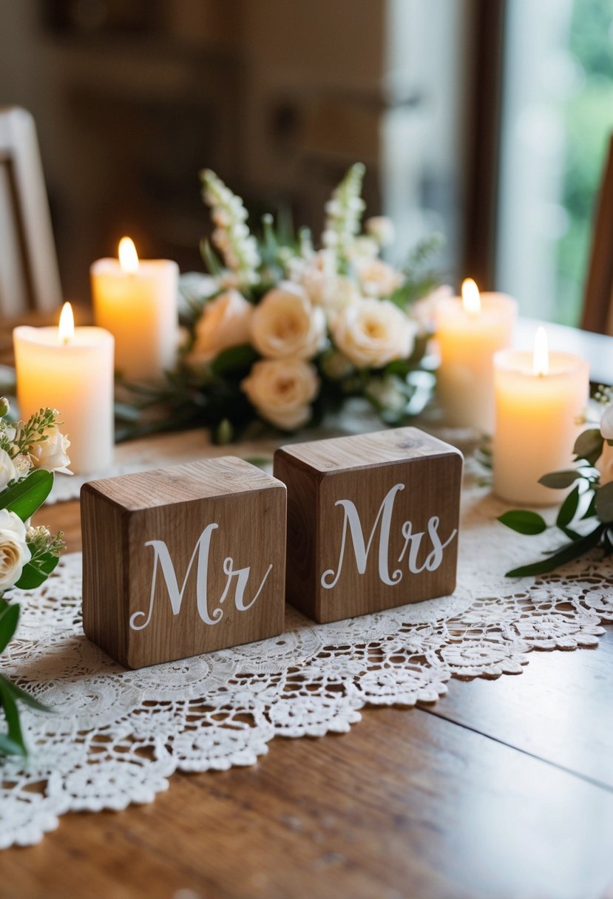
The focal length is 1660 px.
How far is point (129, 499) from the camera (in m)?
0.887
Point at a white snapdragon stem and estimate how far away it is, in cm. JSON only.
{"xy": [231, 230], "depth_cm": 127.3}
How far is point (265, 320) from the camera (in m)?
1.229
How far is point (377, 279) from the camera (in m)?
1.292
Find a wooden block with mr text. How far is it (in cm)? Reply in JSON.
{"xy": [183, 559], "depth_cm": 89.6}
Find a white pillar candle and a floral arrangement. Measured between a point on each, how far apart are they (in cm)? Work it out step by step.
White pillar candle: pixel (536, 420), depth: about 113.3 cm
Floral arrangement: pixel (299, 320), depth: about 122.6 cm
Gap in the image plane: about 17.9 cm
Depth gap = 122.6 - 113.3 = 9.3 cm
Straight-line distance = sqrt(gap in the image plane^2 + depth gap^2) = sqrt(17.9^2 + 9.3^2) = 20.2 cm
